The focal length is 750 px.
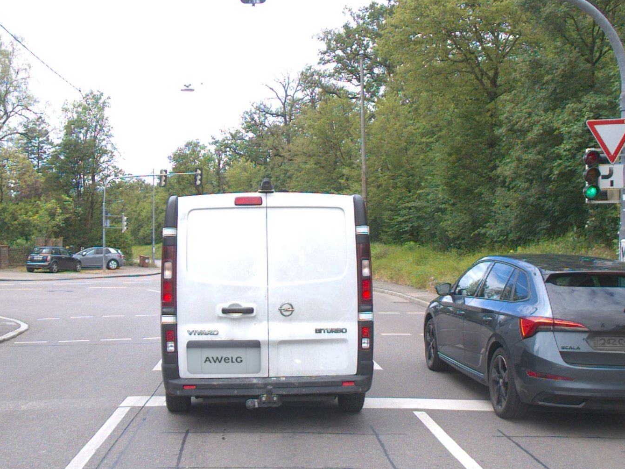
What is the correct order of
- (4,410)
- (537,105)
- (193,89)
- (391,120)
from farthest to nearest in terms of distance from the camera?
(391,120) > (193,89) > (537,105) > (4,410)

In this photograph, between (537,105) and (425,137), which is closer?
(537,105)

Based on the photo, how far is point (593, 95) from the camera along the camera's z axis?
20106mm

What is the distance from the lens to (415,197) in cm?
3860

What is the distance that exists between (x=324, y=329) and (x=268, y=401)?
0.70m

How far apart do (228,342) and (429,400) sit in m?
2.55

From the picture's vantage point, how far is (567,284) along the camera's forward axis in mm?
6387

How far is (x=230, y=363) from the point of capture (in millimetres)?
6082

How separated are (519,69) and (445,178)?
866 centimetres

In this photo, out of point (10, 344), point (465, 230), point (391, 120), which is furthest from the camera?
point (391, 120)

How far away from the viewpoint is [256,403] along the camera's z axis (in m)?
5.95

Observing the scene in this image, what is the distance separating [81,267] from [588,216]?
3044cm

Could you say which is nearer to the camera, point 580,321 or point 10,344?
point 580,321

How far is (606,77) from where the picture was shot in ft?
74.1

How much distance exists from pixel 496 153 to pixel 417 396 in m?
22.8

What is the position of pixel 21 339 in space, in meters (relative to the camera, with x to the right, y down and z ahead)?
(-4.97, 1.71, 12.62)

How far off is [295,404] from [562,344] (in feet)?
7.16

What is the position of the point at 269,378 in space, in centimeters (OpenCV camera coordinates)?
(-35, 109, 599)

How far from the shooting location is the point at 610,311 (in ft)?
20.5

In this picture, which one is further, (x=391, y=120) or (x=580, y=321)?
(x=391, y=120)

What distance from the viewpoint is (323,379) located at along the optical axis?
6090 mm

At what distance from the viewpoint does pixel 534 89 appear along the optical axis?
22.8 meters

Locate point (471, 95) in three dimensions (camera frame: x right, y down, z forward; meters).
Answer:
(6.43, -5.35, 30.97)
